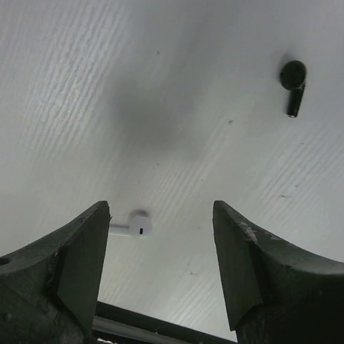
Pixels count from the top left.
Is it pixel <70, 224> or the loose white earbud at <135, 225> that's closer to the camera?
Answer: pixel <70, 224>
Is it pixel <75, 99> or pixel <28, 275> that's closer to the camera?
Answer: pixel <28, 275>
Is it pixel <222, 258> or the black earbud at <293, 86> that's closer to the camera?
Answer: pixel <222, 258>
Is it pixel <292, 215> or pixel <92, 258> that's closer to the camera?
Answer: pixel <92, 258>
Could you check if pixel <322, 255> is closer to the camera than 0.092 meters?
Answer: no
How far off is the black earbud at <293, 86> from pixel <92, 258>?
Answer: 0.135 meters
